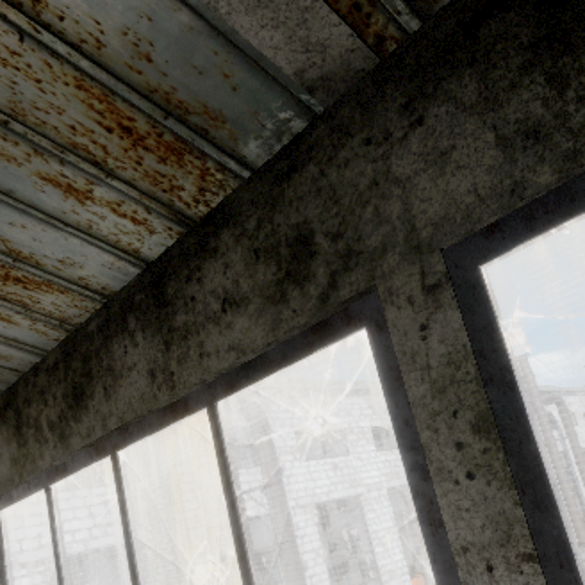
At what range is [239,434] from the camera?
17594mm

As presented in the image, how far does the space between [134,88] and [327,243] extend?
2.28ft

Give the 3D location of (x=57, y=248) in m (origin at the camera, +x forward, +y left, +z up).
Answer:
(2.29, 0.92, 0.15)

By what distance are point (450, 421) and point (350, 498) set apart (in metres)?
20.2

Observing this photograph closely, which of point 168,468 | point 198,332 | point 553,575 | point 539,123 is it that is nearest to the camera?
point 553,575

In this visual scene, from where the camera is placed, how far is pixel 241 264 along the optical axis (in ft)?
6.42

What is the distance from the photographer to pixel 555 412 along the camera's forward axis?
3796 cm

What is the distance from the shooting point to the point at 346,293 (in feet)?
5.35

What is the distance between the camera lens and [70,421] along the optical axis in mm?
2694

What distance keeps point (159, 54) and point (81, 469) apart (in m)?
1.85

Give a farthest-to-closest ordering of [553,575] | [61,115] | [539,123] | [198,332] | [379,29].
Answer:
[198,332]
[61,115]
[379,29]
[539,123]
[553,575]

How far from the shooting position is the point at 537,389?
3374 cm

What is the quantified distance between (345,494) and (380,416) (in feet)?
15.0

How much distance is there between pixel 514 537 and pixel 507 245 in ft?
2.17

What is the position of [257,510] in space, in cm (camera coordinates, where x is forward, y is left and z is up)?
(1668, 108, -675)

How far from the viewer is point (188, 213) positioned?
7.04 ft

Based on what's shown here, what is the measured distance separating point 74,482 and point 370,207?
30263mm

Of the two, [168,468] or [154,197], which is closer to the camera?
[154,197]

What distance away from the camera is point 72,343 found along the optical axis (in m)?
2.75

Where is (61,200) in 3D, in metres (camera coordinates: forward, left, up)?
(2.09, 0.81, 0.30)

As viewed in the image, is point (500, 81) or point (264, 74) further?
point (264, 74)

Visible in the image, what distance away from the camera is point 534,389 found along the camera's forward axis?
33.7 metres

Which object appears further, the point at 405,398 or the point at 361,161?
the point at 361,161
